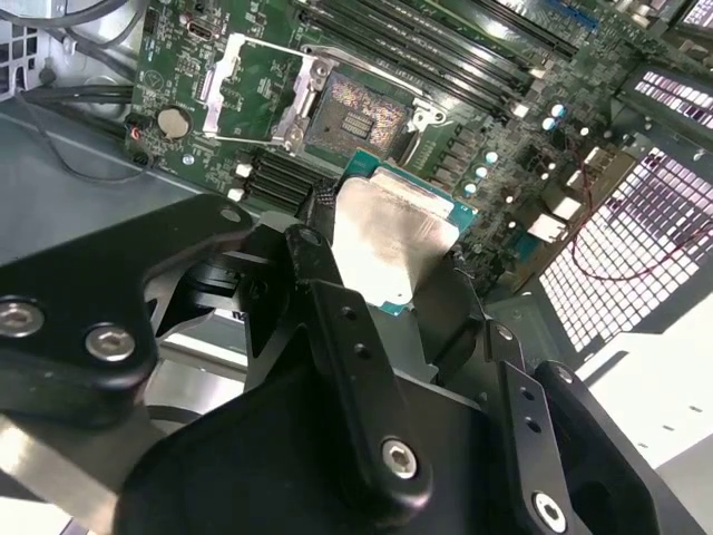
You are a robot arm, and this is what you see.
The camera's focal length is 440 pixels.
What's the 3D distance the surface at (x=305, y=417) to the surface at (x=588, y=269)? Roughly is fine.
26cm
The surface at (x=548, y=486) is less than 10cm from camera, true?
yep
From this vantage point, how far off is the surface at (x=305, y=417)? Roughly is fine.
7cm
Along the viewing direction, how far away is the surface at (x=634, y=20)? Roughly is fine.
21cm
